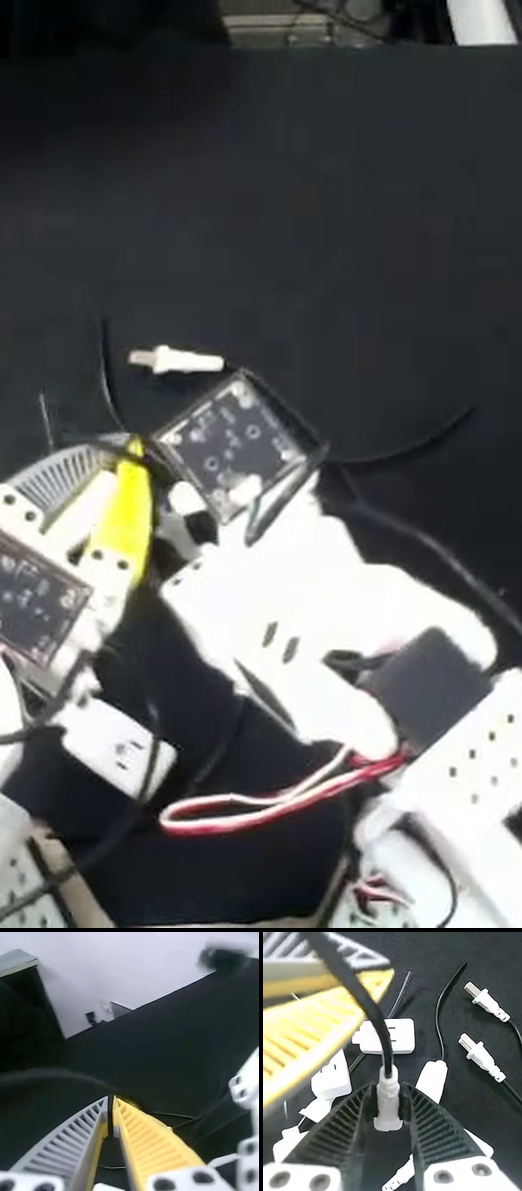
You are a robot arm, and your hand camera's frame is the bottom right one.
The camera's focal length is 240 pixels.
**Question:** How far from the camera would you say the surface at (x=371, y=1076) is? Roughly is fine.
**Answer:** Roughly 0.23 meters.

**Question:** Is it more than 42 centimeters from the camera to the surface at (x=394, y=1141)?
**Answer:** No.

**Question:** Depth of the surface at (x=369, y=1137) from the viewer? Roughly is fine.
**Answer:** Roughly 0.21 meters.

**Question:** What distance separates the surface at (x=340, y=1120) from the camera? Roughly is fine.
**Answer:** Roughly 0.10 meters.

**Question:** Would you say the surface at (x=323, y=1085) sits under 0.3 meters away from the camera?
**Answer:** Yes.

